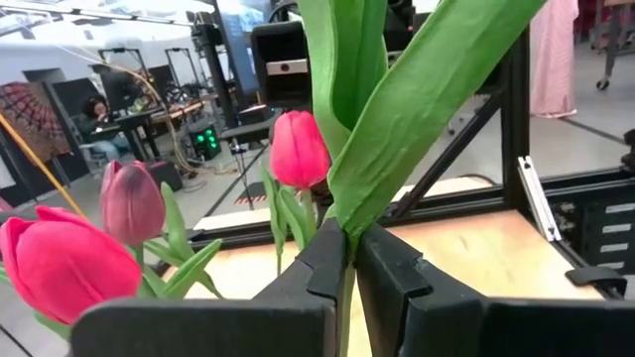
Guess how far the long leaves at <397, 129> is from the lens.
0.08 m.

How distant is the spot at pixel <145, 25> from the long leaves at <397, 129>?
6.25 m.

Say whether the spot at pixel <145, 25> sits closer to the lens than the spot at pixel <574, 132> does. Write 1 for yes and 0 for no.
0

